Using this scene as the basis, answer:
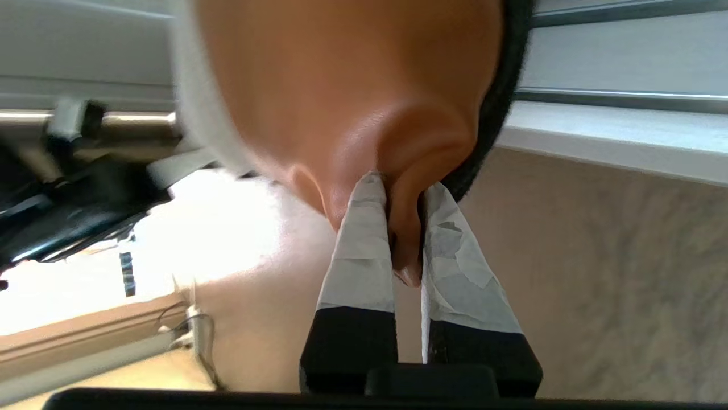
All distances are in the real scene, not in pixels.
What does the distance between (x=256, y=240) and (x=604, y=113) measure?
2.346ft

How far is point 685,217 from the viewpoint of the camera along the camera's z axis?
0.706 feet

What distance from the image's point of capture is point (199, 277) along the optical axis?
4.368 feet

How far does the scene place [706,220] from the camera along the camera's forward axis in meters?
0.208

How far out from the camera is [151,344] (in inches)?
53.76

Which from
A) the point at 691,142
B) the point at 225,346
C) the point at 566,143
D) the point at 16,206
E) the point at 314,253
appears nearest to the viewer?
the point at 691,142

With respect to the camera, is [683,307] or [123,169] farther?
[123,169]

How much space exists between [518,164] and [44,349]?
62.56 inches

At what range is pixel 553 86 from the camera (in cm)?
20.5

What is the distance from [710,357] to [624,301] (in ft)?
0.161

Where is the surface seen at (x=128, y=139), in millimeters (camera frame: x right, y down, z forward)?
(-269, -74, 409)

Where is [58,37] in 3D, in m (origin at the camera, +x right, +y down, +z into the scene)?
(-0.360, -0.196, 0.421)

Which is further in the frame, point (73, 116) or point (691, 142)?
point (73, 116)

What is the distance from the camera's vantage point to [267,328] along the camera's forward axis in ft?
2.687

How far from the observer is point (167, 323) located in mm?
1418

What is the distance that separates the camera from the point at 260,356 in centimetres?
90.2

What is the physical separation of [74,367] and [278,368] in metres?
0.929

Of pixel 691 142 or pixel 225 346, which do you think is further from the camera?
pixel 225 346

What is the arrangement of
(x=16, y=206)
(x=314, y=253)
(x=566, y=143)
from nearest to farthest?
(x=566, y=143)
(x=16, y=206)
(x=314, y=253)

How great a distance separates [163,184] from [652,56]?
1.325ft

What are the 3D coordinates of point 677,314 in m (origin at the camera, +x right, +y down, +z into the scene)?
(0.193, 0.068, 0.225)

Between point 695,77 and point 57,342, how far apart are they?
168.5 centimetres

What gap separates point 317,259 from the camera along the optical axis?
586 millimetres
